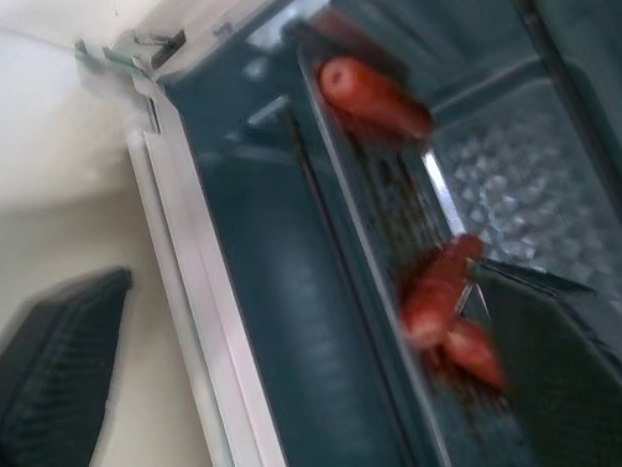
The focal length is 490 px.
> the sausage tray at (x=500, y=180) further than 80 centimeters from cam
No.
